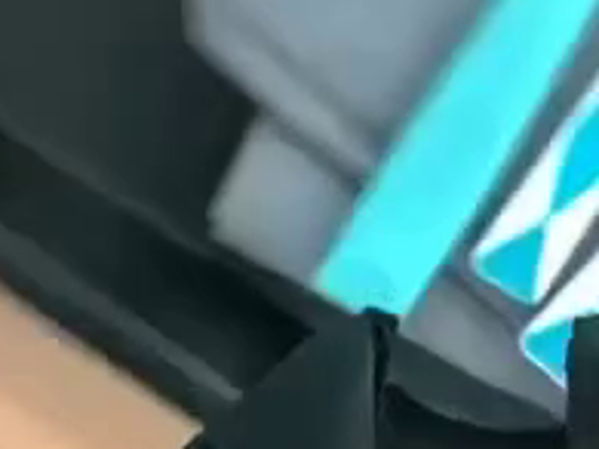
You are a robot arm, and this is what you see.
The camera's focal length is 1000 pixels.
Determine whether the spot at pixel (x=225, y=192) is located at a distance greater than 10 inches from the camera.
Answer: No.
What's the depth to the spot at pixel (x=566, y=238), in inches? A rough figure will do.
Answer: 7 inches.
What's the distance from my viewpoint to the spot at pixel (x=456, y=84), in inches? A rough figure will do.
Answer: 7 inches.
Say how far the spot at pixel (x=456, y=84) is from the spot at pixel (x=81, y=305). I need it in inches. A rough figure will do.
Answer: 3 inches.
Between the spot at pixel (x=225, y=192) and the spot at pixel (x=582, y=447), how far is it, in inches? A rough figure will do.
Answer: 4 inches.
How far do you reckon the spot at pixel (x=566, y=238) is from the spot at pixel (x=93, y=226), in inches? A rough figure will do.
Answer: 4 inches.
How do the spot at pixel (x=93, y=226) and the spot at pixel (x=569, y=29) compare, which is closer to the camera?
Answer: The spot at pixel (x=569, y=29).
